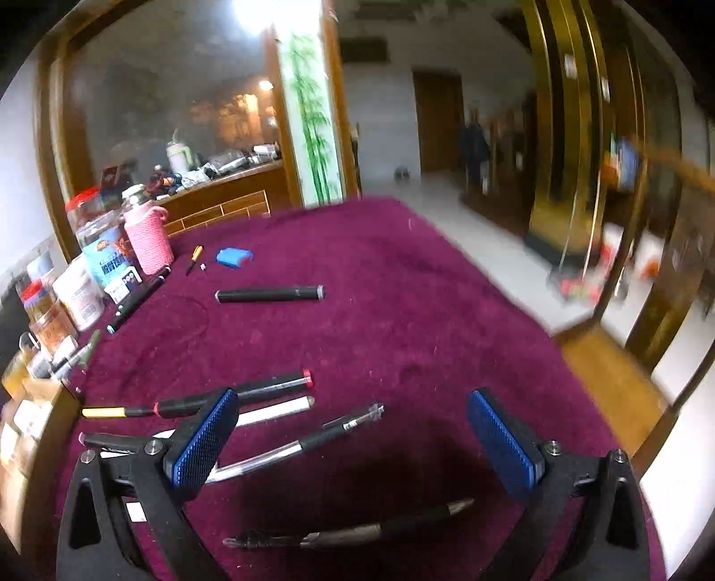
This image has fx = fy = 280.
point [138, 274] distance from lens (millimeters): 417
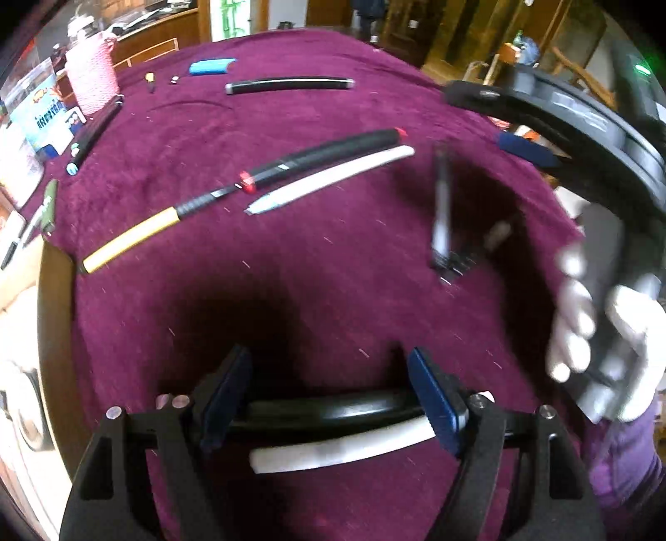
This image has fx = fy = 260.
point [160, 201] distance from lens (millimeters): 148
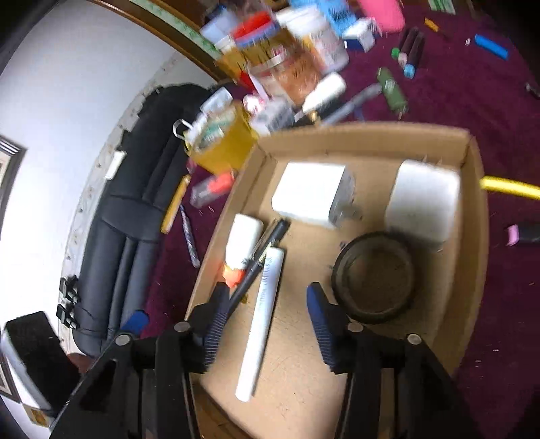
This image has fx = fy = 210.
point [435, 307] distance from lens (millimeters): 92
